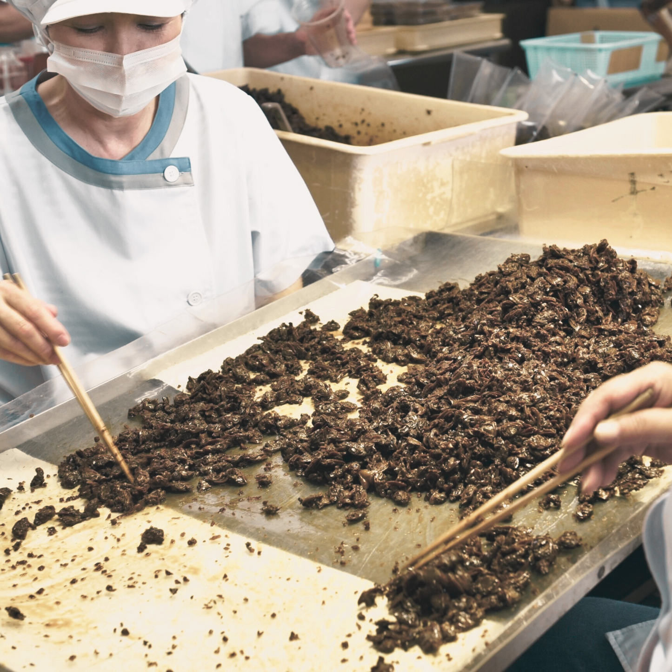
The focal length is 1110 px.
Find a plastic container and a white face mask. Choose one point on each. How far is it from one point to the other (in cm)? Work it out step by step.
Plastic container: pixel (390, 156), depth ≈ 149.4 cm
White face mask: pixel (118, 75), depth ≈ 122.7 cm
Difference in the image plane ≈ 31.6 cm
Depth difference = 149.4 - 122.7 = 26.7 cm
Distance = sqrt(difference in the image plane^2 + depth difference^2) = sqrt(31.6^2 + 26.7^2) = 41.4 cm
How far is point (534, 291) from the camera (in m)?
1.31
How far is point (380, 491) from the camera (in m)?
1.08
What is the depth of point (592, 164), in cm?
142.1
